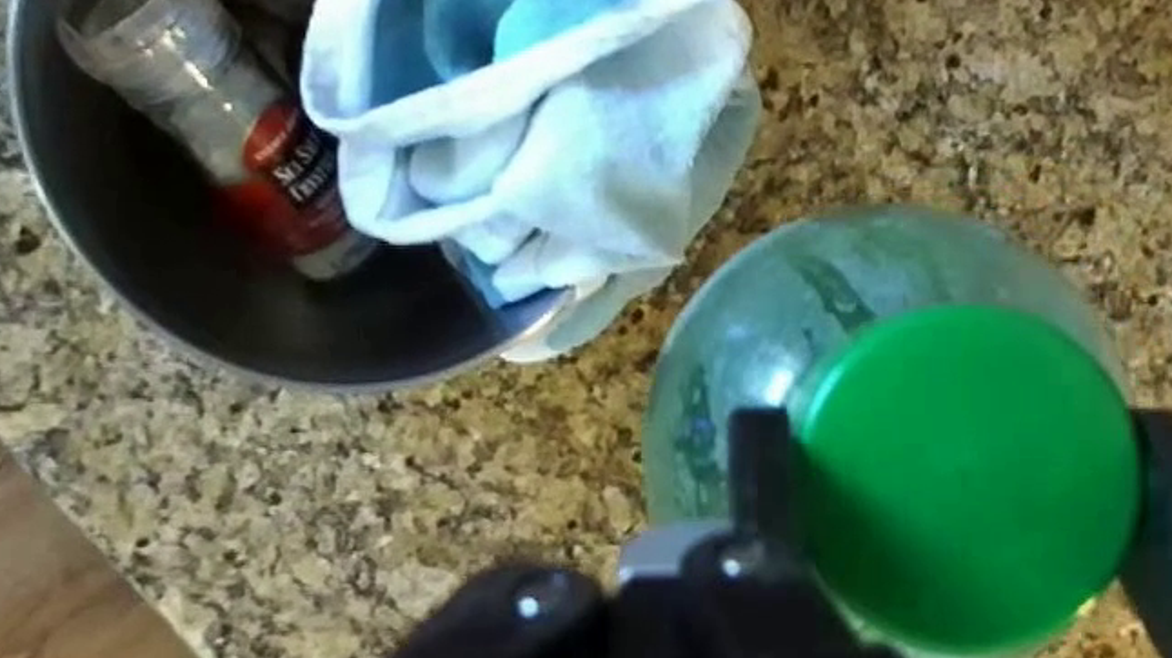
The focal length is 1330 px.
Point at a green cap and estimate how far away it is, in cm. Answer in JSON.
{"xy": [969, 489], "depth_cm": 15.3}
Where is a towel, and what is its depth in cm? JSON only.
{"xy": [533, 102], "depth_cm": 40.5}
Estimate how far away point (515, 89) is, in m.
0.397
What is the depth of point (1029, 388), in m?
0.154
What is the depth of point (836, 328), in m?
0.164
